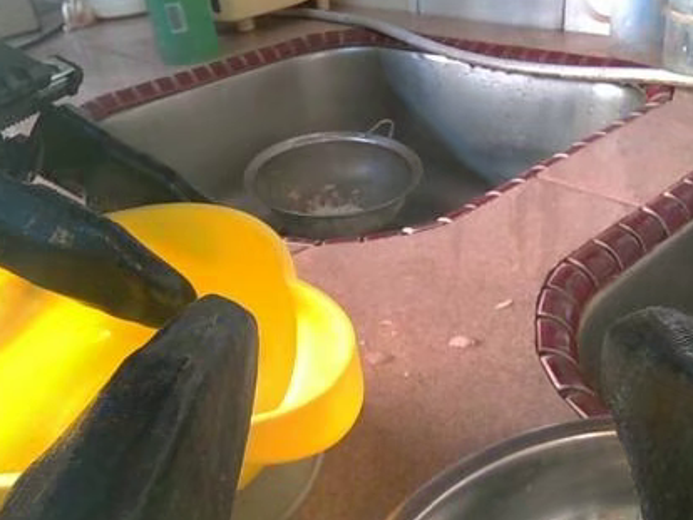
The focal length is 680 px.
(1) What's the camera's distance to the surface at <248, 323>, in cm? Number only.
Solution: 9.9
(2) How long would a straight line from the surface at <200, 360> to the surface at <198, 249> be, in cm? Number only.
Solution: 14.2
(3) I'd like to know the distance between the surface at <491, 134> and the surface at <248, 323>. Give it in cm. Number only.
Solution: 56.6
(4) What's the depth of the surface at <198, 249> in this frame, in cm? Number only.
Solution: 21.7
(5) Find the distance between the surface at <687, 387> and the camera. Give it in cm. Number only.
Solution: 7.3
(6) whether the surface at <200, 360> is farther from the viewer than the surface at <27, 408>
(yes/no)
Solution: no
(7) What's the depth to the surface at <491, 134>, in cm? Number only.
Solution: 62.9
